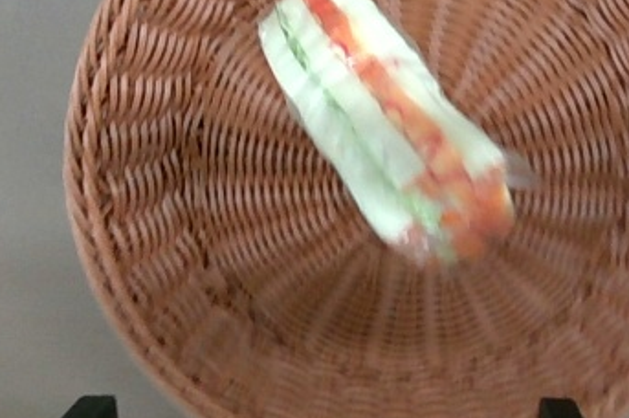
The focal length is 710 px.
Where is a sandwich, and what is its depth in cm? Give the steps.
Pixel: (384, 125)
Endpoints: (332, 164), (430, 73)
Apparent size = √((430 - 332)² + (164 - 73)²) = 134 px
Real size ≈ 4.8 cm
Depth = focal length · real size / apparent size = 710 · 4.8 / 134 = 25.4 cm
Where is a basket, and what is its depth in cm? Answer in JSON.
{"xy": [162, 261], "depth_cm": 34.1}
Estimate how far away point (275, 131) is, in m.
0.34
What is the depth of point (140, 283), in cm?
33.0
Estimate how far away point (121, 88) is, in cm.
30.9
